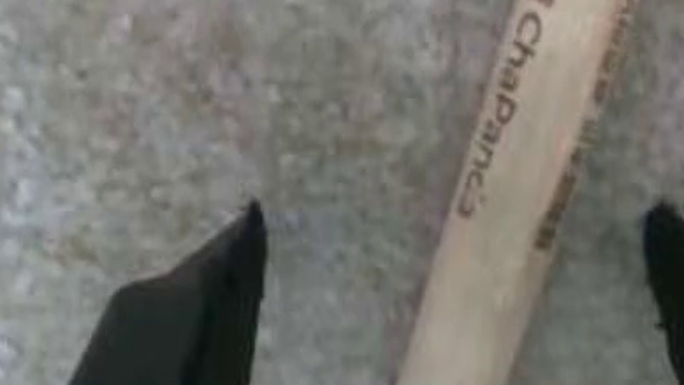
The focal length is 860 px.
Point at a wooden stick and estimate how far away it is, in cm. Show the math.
Position in the image: (503, 174)
Edge pixels: (446, 215), (552, 251)
Size in the image = √((552 − 446)² + (251 − 215)²) = 112 px
True size ≈ 1.6 cm
Distance = focal length × true size / size in the image = 860 × 1.6 / 112 = 12.3 cm
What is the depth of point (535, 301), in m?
0.134
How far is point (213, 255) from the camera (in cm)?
10.7
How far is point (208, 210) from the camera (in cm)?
13.5
